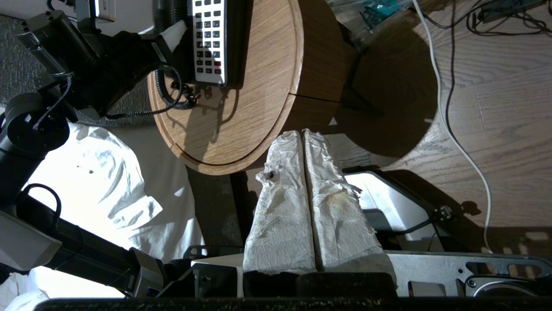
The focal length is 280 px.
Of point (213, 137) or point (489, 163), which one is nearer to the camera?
point (213, 137)

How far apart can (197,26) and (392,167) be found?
72.1 cm

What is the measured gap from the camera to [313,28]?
0.409 metres

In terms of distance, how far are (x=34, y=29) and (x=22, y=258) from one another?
325mm

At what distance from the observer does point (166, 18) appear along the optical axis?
1.523 feet

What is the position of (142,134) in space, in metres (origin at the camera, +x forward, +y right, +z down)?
(0.925, -0.442, -0.082)

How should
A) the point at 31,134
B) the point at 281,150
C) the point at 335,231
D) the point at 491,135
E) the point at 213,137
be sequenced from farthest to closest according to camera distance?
the point at 491,135
the point at 213,137
the point at 31,134
the point at 281,150
the point at 335,231

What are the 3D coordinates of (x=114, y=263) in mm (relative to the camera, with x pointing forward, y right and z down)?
(544, -317, 207)

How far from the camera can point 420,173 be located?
847 mm

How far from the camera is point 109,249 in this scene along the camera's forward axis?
0.542 meters

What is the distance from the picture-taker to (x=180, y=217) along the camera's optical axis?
0.948 metres

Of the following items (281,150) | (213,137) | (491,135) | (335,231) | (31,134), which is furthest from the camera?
(491,135)

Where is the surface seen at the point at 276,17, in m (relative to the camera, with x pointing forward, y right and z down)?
(0.417, 0.002, -0.214)

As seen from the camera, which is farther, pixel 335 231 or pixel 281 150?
pixel 281 150

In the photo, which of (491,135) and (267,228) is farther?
(491,135)

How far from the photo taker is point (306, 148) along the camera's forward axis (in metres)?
0.108

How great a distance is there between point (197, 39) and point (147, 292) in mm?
505

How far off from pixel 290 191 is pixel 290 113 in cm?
34.2

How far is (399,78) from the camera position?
0.846 meters

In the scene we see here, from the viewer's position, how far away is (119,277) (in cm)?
54.6

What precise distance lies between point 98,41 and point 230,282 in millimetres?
373

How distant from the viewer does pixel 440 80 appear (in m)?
0.776

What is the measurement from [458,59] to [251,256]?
89.2 centimetres
